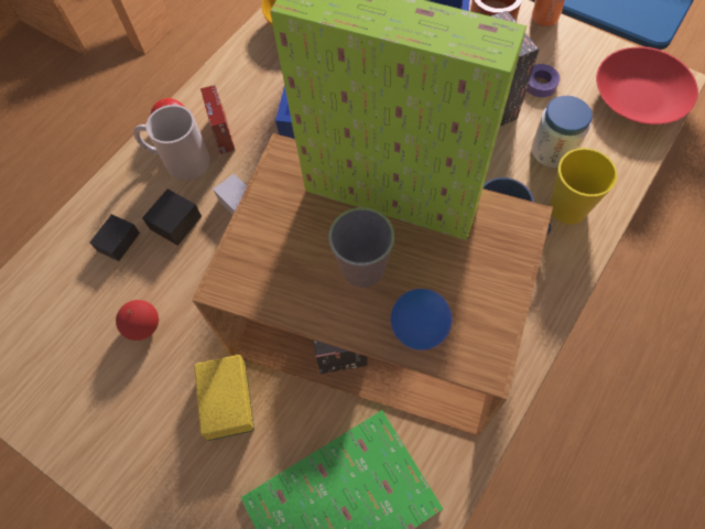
Give me the depth of the box at column 397, row 103. 58.3 cm
What's the straight distance from the cup at column 361, row 245 over to the box at column 397, row 103? 20.7 cm
How far is pixel column 574, row 429 from where the picture was taken? 168.7 cm
